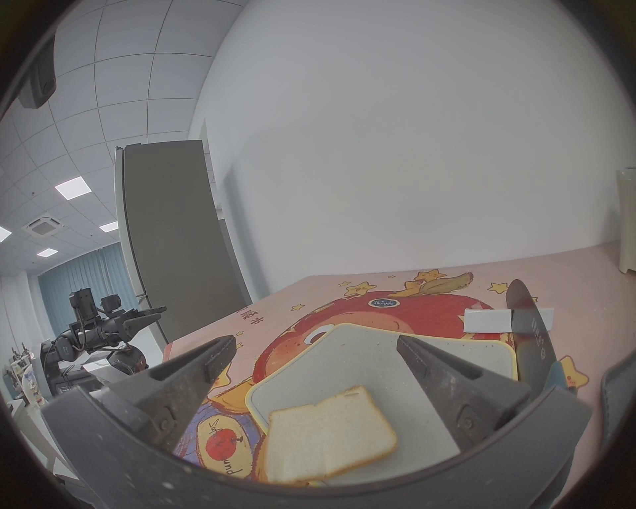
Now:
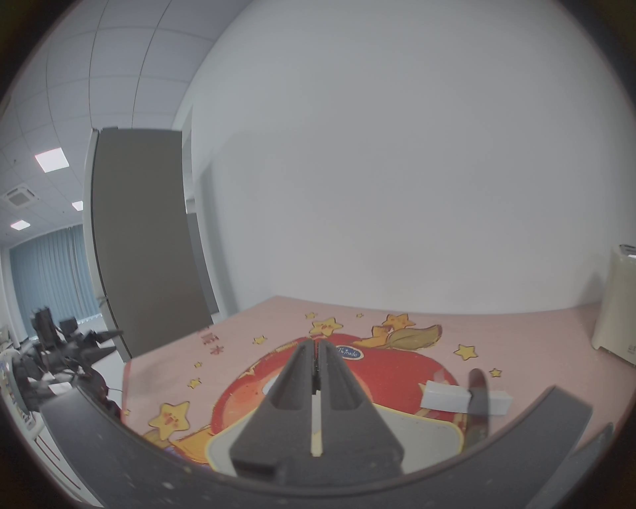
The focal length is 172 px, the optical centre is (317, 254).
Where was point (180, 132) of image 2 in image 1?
[200, 141]
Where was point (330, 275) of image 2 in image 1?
[359, 244]
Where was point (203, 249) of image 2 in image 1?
[234, 248]
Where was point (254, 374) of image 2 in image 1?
[294, 331]
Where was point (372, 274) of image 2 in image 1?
[398, 235]
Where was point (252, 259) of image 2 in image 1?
[283, 246]
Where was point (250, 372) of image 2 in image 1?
[291, 330]
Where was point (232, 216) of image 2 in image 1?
[259, 210]
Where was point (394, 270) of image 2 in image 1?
[418, 228]
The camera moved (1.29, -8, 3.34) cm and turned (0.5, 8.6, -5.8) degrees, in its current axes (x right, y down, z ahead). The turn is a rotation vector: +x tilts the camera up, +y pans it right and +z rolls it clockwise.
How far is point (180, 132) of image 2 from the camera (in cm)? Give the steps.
Same point in image 1: (200, 141)
Lens distortion: too large to triangulate
Depth: about 64.2 cm
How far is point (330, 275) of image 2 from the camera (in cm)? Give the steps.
Same point in image 1: (359, 244)
Lens distortion: small
Corrected for the turn = (359, 244) rotated by (-0.5, -8.6, 5.8) degrees = (333, 249)
Shift in y = 249 - 275 = -26 px
Pixels from centre = 249 - 254 = -5 px
Depth = (focal length * move down - pixels from centre * move ahead) / shift = (172 * (-8) - (-5) * 3.34) / (-26) = (-1376 - (-16.7)) / (-26) = -1359.3 / (-26) = 52.3 cm
